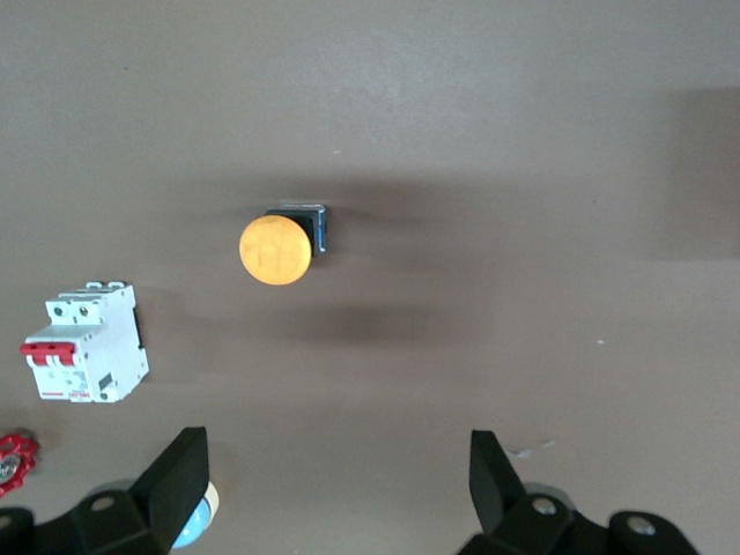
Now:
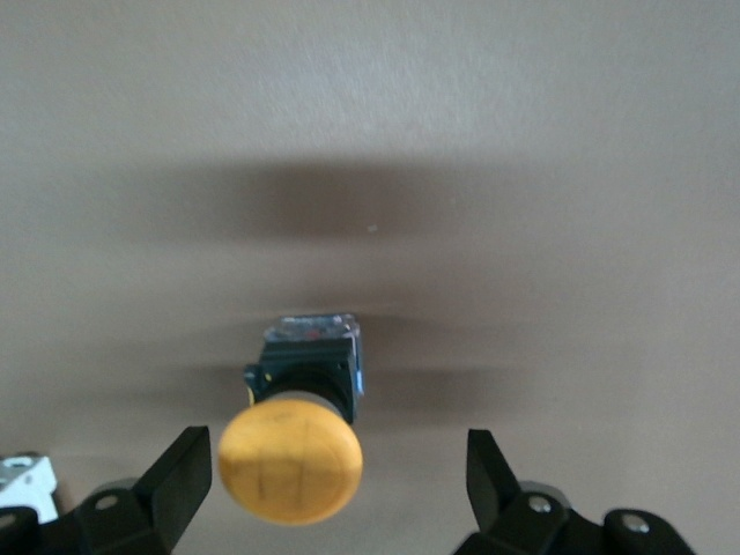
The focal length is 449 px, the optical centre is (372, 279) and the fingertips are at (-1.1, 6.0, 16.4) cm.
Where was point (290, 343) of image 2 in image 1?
[282, 210]
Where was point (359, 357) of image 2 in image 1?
[322, 227]
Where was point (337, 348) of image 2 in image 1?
[308, 212]
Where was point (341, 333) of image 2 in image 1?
[313, 209]
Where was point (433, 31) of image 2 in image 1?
[378, 38]
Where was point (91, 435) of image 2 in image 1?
[160, 273]
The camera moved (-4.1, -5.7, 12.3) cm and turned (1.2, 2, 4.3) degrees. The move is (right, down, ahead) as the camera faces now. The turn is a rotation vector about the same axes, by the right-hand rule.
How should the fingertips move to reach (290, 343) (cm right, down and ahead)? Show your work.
In image 1: (282, 210)
Lens distortion: small
With the camera's turn undone = (282, 210) rotated by (-1.2, -2, -4.3) degrees = (261, 227)
Disparity in y = 227 − 343 = -116 px
Pixels from centre = 227 − 279 = -52 px
Depth = (focal length × move down − pixels from centre × move ahead) ÷ disparity = (449 × (-5.7) − (-52) × 12.3) ÷ (-116) = (-2559.3 − (-639.6)) ÷ (-116) = -1919.7 ÷ (-116) = 16.5 cm
Right of the camera = (x − centre x) × depth ÷ focal length = (290 − 372) × 16.5 ÷ 449 = -3.0 cm
Down from the camera = (y − centre y) × depth ÷ focal length = (343 − 279) × 16.5 ÷ 449 = 2.4 cm
From the fingertips = (right, down, depth) − fingertips = (-3.0, 2.4, 16.5) − (-1.1, 6.0, 16.4) = (-1.9, -3.6, 0.1) cm
Between the fingers? no
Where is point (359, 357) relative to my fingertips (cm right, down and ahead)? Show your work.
In image 1: (322, 227)
Lens distortion: small
With the camera's turn undone = (322, 227) rotated by (-1.2, -2, -4.3) degrees = (303, 241)
Disparity in y = 241 − 357 = -116 px
Pixels from centre = 241 − 279 = -38 px
Depth = (focal length × move down − pixels from centre × move ahead) ÷ disparity = (449 × (-5.7) − (-38) × 12.3) ÷ (-116) = (-2559.3 − (-467.4)) ÷ (-116) = -2091.9 ÷ (-116) = 18.0 cm
Right of the camera = (x − centre x) × depth ÷ focal length = (359 − 372) × 18.0 ÷ 449 = -0.5 cm
Down from the camera = (y − centre y) × depth ÷ focal length = (357 − 279) × 18.0 ÷ 449 = 3.1 cm
From the fingertips = (right, down, depth) − fingertips = (-0.5, 3.1, 18.0) − (-1.1, 6.0, 16.4) = (0.6, -2.9, 1.6) cm
Between the fingers? no
